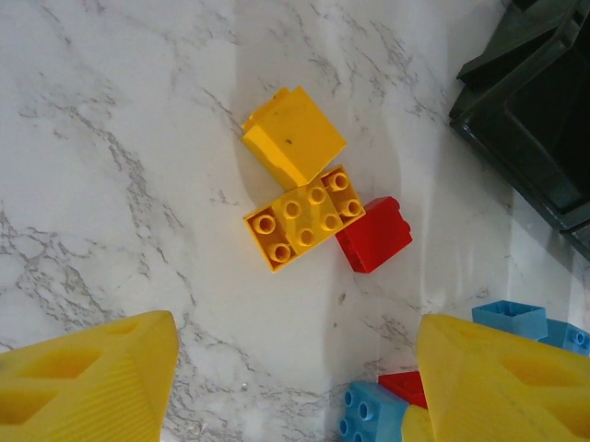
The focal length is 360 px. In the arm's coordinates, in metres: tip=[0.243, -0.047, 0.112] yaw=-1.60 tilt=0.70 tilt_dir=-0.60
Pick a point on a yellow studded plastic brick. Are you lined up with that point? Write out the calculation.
Yellow studded plastic brick: pixel (305, 215)
Spot straight below the gripper: (217, 284)
Error right in the picture ≈ 0.040 m
Error up in the picture ≈ 0.036 m
Picture right, in the arm's axes = (cos(yaw), sin(yaw)) = (cos(-1.60), sin(-1.60)) = (-0.029, -1.000)
Picture up, in the arm's axes = (-sin(yaw), cos(yaw)) = (1.000, -0.029)
Move = error right × picture right + error up × picture up = 0.040 × (-0.029, -1.000) + 0.036 × (1.000, -0.029) = (0.035, -0.041) m
New position = tip + move = (0.243, -0.047) + (0.035, -0.041) = (0.278, -0.088) m
Distance to move = √(0.035² + (-0.041)²) = 0.054 m
Lined up (within 0.02 m)? 0.054 ≥ 0.02, so no
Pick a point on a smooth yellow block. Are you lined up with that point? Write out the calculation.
Smooth yellow block: pixel (293, 134)
Spot straight below the gripper: (217, 284)
Error right in the picture ≈ 0.028 m
Error up in the picture ≈ 0.075 m
Picture right, in the arm's axes = (cos(yaw), sin(yaw)) = (cos(-1.60), sin(-1.60)) = (-0.029, -1.000)
Picture up, in the arm's axes = (-sin(yaw), cos(yaw)) = (1.000, -0.029)
Move = error right × picture right + error up × picture up = 0.028 × (-0.029, -1.000) + 0.075 × (1.000, -0.029) = (0.074, -0.030) m
New position = tip + move = (0.243, -0.047) + (0.074, -0.030) = (0.317, -0.077) m
Distance to move = √(0.074² + (-0.030)²) = 0.080 m
Lined up (within 0.02 m)? 0.080 ≥ 0.02, so no
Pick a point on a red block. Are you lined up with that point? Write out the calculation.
Red block: pixel (373, 235)
Spot straight below the gripper: (217, 284)
Error right in the picture ≈ 0.085 m
Error up in the picture ≈ 0.028 m
Picture right, in the arm's axes = (cos(yaw), sin(yaw)) = (cos(-1.60), sin(-1.60)) = (-0.029, -1.000)
Picture up, in the arm's axes = (-sin(yaw), cos(yaw)) = (1.000, -0.029)
Move = error right × picture right + error up × picture up = 0.085 × (-0.029, -1.000) + 0.028 × (1.000, -0.029) = (0.026, -0.086) m
New position = tip + move = (0.243, -0.047) + (0.026, -0.086) = (0.269, -0.133) m
Distance to move = √(0.026² + (-0.086)²) = 0.090 m
Lined up (within 0.02 m)? 0.090 ≥ 0.02, so no
